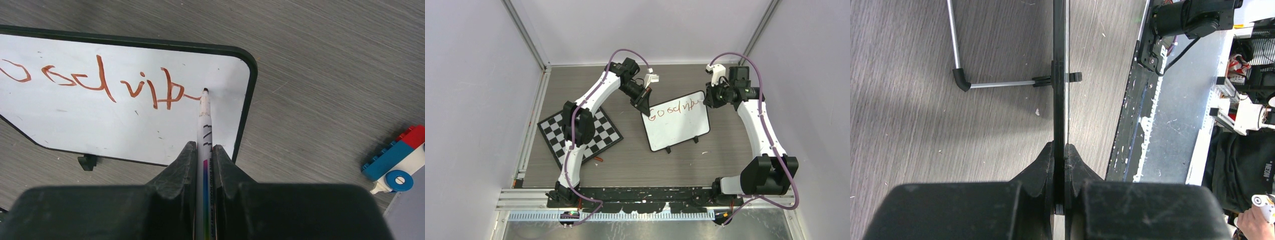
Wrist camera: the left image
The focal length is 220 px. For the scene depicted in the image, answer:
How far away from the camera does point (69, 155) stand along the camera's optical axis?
35.4cm

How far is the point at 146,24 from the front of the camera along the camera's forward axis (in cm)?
32.6

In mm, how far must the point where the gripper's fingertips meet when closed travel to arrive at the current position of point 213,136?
90

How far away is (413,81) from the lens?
1.034ft

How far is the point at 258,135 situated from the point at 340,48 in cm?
17.5

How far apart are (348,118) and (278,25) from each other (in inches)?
6.88

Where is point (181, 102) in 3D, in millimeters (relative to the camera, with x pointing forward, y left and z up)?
(202, 27, 19)

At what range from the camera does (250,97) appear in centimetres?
18.3

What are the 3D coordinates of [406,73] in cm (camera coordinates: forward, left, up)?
(31.4, -28.8, 7.3)

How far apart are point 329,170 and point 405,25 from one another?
23.5 cm

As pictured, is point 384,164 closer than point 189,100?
No

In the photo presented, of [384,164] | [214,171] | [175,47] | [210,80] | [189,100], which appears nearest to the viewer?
[214,171]

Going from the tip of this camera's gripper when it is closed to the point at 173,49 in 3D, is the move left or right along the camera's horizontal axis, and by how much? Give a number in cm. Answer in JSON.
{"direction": "left", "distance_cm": 2.3}

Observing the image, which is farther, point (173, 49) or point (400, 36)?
point (400, 36)

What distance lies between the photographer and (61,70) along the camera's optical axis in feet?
0.610

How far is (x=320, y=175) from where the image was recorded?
0.337 m

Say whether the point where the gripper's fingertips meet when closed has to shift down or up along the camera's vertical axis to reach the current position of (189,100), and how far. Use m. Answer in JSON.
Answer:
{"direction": "up", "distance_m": 0.038}

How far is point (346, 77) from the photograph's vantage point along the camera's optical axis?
1.047 ft

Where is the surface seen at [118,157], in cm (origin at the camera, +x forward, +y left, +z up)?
(31.5, 13.3, -5.0)

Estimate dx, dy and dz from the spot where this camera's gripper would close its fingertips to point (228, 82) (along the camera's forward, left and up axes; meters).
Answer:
(0.023, -0.018, 0.050)

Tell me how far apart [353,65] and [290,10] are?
12.5 centimetres

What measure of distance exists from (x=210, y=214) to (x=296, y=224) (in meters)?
0.072

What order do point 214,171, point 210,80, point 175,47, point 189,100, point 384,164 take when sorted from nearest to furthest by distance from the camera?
point 214,171, point 175,47, point 210,80, point 189,100, point 384,164

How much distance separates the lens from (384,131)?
324 mm

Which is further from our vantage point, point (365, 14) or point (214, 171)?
point (365, 14)

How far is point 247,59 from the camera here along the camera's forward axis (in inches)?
5.97

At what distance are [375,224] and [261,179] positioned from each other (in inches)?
12.86
